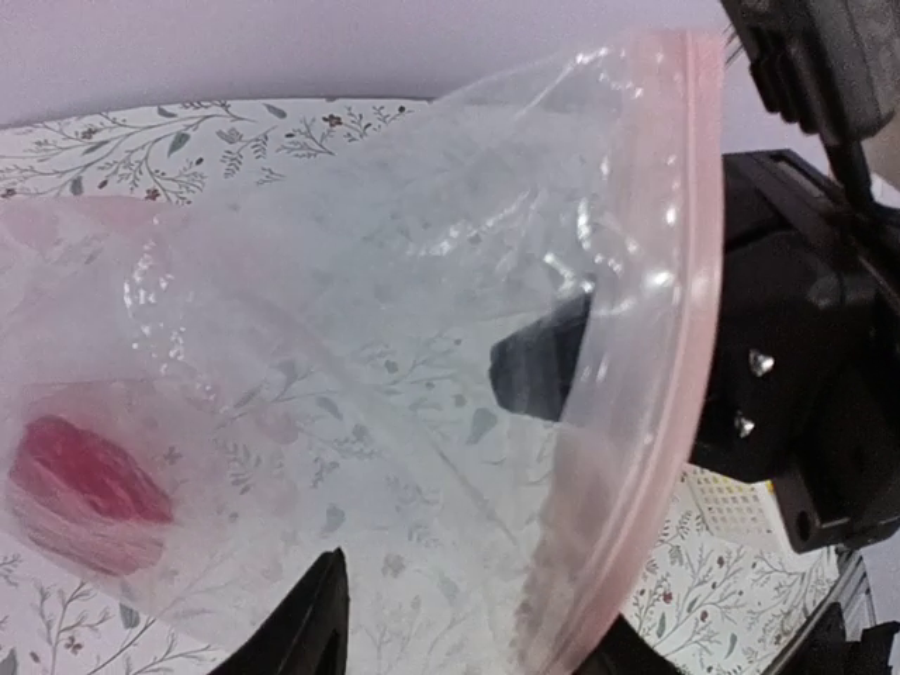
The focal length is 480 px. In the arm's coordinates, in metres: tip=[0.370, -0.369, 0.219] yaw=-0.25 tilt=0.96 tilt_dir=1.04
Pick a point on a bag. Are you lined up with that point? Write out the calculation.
Bag: pixel (245, 378)
Where the gripper would land if it went straight down: (323, 555)
Offset right in the picture ≈ -0.062 m
Offset up in the picture ≈ 0.112 m
Picture right, in the arm's axes = (cos(yaw), sin(yaw)) = (cos(-0.25), sin(-0.25)) = (0.969, -0.247)
Picture up, in the arm's axes = (-sin(yaw), cos(yaw)) = (0.247, 0.969)
Move = offset right * picture right + offset up * picture up = -0.062 * (0.969, -0.247) + 0.112 * (0.247, 0.969) = (-0.032, 0.124) m
Target = tip + move = (0.370, -0.369) + (-0.032, 0.124) = (0.338, -0.245) m
Length of the move = sqrt((-0.032)^2 + 0.124^2) = 0.128 m
Lined up (within 0.02 m)? 0.128 >= 0.02, so no
